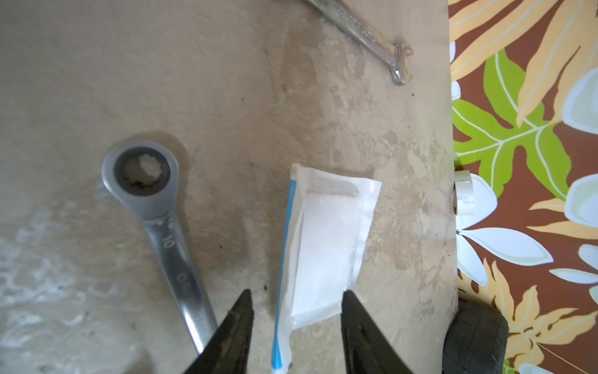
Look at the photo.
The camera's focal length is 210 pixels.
The 3D distance between the ratchet wrench at (152,201) and the gauze packet at (326,239) comes to 102 millimeters.
In camera coordinates, the open-end wrench at (366,32) has a depth of 142 millimeters.
The distance between the lens and the point at (183,236) is 88 millimeters.
In this image, the depth of the gauze packet at (326,239) is roughly 141 millimeters.
